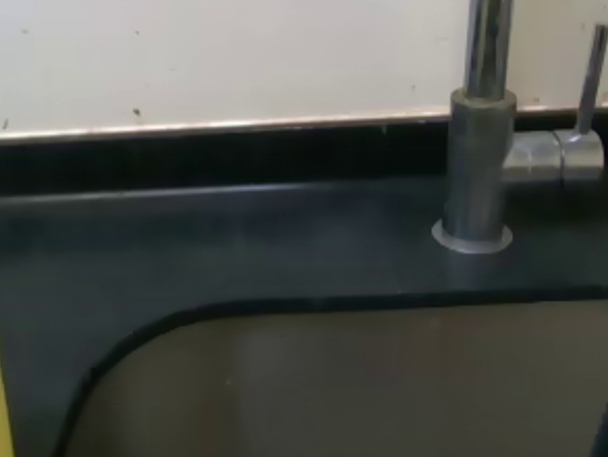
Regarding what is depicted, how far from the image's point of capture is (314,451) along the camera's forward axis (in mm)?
358

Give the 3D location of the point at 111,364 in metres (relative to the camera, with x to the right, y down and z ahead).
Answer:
(-0.099, 0.069, 0.345)

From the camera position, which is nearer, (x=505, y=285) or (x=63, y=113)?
(x=505, y=285)

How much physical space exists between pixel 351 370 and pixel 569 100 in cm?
26.6

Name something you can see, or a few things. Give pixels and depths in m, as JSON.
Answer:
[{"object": "faucet", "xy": [496, 32], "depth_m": 0.367}]

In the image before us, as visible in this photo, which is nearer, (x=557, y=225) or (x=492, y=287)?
(x=492, y=287)

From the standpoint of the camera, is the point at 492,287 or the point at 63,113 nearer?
the point at 492,287

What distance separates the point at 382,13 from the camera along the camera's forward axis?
1.513 feet

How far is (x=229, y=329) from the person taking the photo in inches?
15.06

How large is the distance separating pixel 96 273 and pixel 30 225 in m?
0.089

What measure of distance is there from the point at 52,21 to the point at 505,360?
36.2cm

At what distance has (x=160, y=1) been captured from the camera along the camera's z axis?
448 millimetres

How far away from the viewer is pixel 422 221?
0.454m

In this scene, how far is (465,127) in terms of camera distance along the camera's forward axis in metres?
0.386

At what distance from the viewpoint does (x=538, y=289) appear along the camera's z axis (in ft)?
1.275

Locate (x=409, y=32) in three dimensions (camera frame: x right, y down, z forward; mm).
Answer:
(73, -136, 468)

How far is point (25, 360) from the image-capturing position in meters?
0.351

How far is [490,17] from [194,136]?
222 mm
